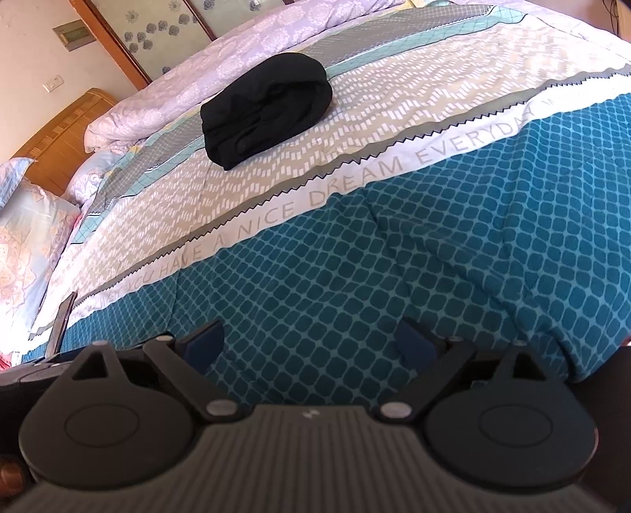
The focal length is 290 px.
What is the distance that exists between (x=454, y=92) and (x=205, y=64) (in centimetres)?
111.6

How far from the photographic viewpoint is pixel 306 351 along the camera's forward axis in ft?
0.525

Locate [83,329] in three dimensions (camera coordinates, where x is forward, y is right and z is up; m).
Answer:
(0.334, -0.336, -0.113)

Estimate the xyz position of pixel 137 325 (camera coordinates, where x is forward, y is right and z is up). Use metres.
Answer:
(0.263, -0.177, -0.075)

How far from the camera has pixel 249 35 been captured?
2.858 ft

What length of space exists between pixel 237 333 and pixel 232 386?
4.0 centimetres

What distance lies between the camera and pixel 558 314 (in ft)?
0.345

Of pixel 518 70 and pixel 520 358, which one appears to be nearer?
pixel 520 358

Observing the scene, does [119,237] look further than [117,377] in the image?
Yes

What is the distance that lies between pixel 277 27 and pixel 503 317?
3.634 feet

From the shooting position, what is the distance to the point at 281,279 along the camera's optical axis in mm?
209

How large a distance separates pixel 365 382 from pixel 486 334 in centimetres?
6.6

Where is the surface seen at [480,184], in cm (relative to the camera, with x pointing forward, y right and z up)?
(18.1, 12.4, 5.0)

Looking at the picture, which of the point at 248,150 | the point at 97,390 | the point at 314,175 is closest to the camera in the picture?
the point at 97,390

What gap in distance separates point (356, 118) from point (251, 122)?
5.29 inches

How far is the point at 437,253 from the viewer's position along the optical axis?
0.522 ft

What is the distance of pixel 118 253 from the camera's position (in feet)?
1.392

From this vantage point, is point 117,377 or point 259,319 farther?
point 259,319

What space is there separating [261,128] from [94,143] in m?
1.217

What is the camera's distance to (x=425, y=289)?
0.503 feet

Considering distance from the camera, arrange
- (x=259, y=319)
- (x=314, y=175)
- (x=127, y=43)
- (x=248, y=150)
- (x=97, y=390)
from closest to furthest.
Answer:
1. (x=97, y=390)
2. (x=259, y=319)
3. (x=314, y=175)
4. (x=248, y=150)
5. (x=127, y=43)

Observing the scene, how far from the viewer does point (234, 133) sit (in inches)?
14.08

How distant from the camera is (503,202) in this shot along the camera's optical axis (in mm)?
164
